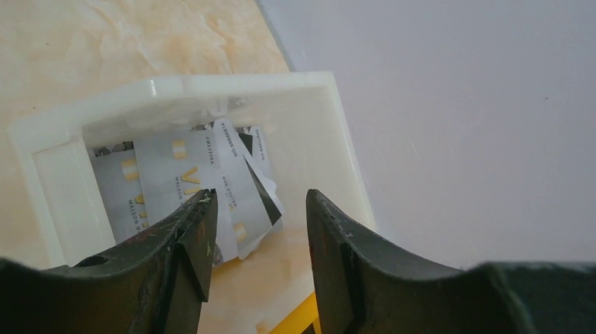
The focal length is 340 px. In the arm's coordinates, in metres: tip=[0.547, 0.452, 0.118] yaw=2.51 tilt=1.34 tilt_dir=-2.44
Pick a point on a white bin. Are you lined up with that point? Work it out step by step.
White bin: pixel (42, 135)
Where the gripper would land if lowered vertically: (161, 219)
Error right in the image ≈ -0.078 m
Error up in the image ≈ 0.020 m
Image right, in the arm's axes = (cos(yaw), sin(yaw)) = (cos(2.51), sin(2.51)) = (-0.807, 0.590)
Image up, in the arm's axes = (-sin(yaw), cos(yaw)) = (-0.590, -0.807)
Move = error right * image right + error up * image up = -0.078 * (-0.807, 0.590) + 0.020 * (-0.590, -0.807) = (0.051, -0.062) m
Goal = tip + move = (0.547, 0.452) + (0.051, -0.062) = (0.598, 0.390) m
Distance to move = sqrt(0.051^2 + (-0.062)^2) = 0.080 m
Lined up (within 0.02 m)? 0.080 >= 0.02, so no
